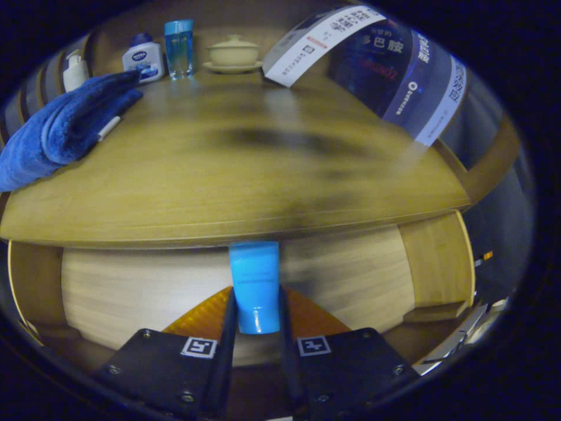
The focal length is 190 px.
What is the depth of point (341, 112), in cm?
14.2
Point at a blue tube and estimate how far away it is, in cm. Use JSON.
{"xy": [255, 286], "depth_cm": 13.0}
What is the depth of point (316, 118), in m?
0.128
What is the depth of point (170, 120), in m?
0.117
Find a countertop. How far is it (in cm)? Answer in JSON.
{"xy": [231, 175], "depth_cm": 9.2}
